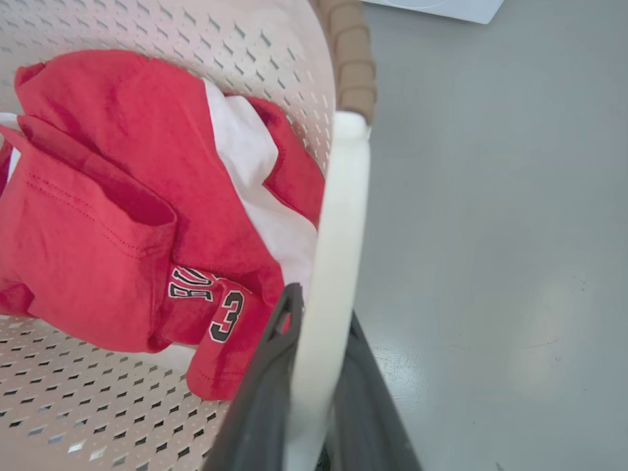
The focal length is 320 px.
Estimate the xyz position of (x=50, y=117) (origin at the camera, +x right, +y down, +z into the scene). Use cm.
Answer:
(-12.9, -5.8, 15.0)

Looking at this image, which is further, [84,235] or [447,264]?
[447,264]

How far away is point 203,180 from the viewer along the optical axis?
159mm

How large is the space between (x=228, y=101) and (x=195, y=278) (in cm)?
9.2

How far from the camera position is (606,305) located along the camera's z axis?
207mm

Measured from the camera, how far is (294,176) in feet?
0.582

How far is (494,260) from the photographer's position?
0.212m

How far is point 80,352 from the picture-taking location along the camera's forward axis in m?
0.203

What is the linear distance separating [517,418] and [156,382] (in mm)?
241

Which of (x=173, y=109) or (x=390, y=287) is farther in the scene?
(x=390, y=287)

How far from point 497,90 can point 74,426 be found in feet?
1.072

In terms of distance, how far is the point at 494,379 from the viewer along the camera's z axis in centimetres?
21.5

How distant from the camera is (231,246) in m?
0.166

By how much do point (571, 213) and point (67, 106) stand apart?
0.298 m

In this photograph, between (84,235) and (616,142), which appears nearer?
(84,235)

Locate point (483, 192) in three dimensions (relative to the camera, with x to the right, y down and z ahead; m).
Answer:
(0.111, -0.028, 0.212)

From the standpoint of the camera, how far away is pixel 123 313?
155 mm

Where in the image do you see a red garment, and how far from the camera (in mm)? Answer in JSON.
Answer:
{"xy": [105, 197], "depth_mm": 142}
